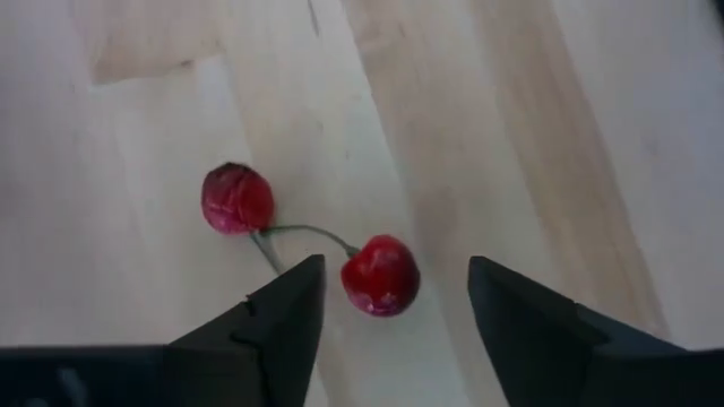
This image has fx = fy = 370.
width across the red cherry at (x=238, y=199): 21 millimeters.
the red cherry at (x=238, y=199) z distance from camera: 111 millimeters.
